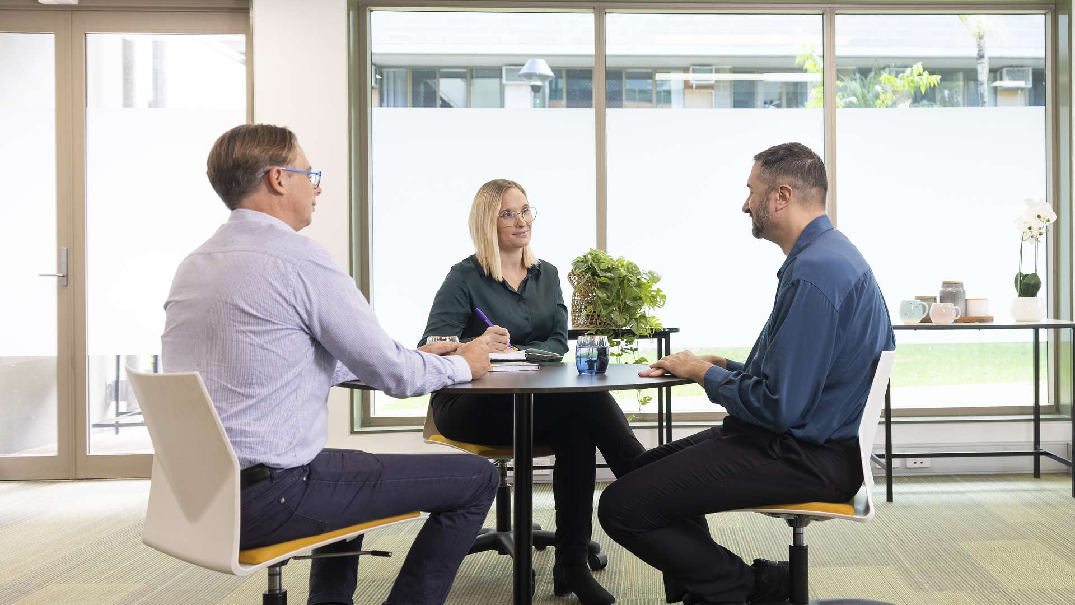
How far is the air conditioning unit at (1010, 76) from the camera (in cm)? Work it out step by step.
Edges: (992, 83), (1032, 83)
Actual size: about 21.9 cm
Size in the image = 1032 - 992 = 40 px
Focal length: about 820 px
Distance = focal length * actual size / size in the image = 820 * 21.9 / 40 = 448.9 cm
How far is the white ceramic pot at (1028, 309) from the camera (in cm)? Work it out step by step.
Edges: (1010, 309), (1045, 309)
Actual size: about 16.0 cm
Size in the image = 1045 - 1010 = 35 px
Distance = focal length * actual size / size in the image = 820 * 16.0 / 35 = 374.9 cm
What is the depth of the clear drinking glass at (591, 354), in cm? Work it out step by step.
Edges: (591, 335), (591, 374)
Actual size: about 10.5 cm
Size in the image = 374 - 335 = 39 px
Distance = focal length * actual size / size in the image = 820 * 10.5 / 39 = 220.8 cm
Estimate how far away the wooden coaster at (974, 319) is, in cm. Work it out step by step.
Edges: (955, 320), (993, 319)
Actual size: about 17.8 cm
Size in the image = sqrt((993 - 955)^2 + (320 - 319)^2) = 38 px
Distance = focal length * actual size / size in the image = 820 * 17.8 / 38 = 384.1 cm
